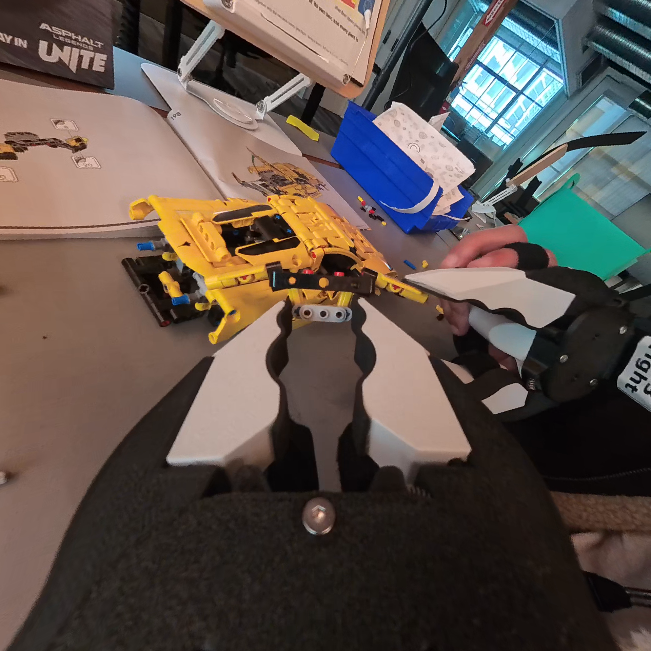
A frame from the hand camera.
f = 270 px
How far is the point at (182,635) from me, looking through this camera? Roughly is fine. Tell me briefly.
The camera is separated from the point at (182,635) by 4 centimeters.
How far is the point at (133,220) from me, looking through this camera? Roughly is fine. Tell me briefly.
The camera is separated from the point at (133,220) by 21 centimeters.
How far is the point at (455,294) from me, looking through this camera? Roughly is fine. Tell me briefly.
The camera is separated from the point at (455,294) by 15 centimeters.
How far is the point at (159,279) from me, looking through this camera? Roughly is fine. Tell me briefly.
The camera is separated from the point at (159,279) by 19 centimeters.
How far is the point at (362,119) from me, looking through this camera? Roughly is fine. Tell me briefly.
The camera is separated from the point at (362,119) by 54 centimeters.
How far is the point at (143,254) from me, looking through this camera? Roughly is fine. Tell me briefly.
The camera is separated from the point at (143,254) by 21 centimeters.
